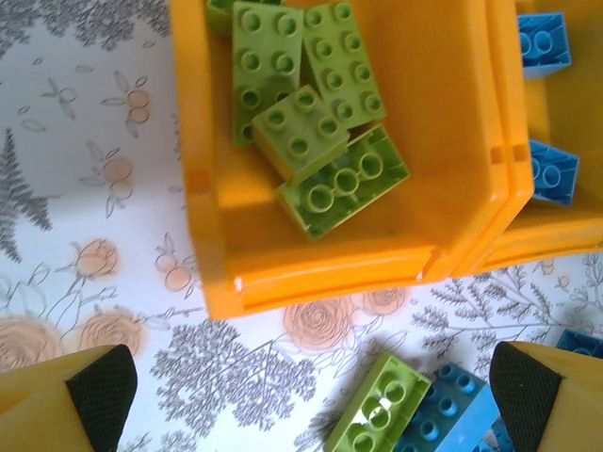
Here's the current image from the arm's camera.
Input: Suppose the wrist-camera picture is spun 180 degrees. Of the blue lego at (543,32) or the blue brick at (553,165), which ends up closer to the image's bottom?
A: the blue lego B: the blue brick
Output: A
Input: If this photo were mirrored horizontally, on which side of the gripper would the blue brick at (553,165) appear, right or left?
A: left B: right
Output: A
Input: To extend this photo's scene beyond the blue lego at (543,32), continuing away from the gripper, should I add canvas on the right or left edge?
A: right B: left
Output: A
Input: Sorting by position in the frame with the highest in the image listed first, which of the blue brick at (553,165) or the blue lego at (543,32) comes first?
A: the blue lego B: the blue brick
Output: A
